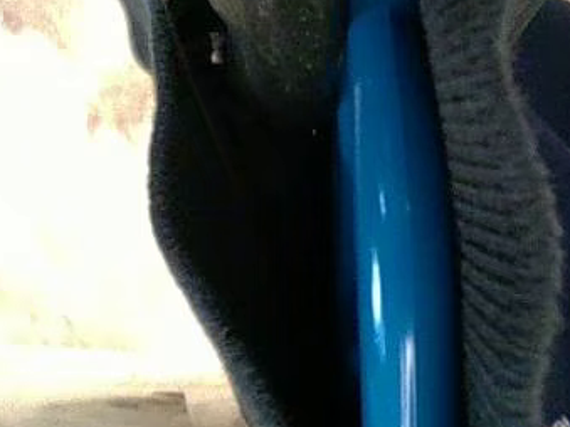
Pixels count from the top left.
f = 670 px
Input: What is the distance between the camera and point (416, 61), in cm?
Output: 6 cm
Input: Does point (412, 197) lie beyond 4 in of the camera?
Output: no
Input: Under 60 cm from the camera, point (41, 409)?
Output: no
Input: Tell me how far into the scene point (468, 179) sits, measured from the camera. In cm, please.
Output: 6 cm
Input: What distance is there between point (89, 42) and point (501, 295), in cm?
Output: 79 cm
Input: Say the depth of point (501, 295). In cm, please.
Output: 6 cm
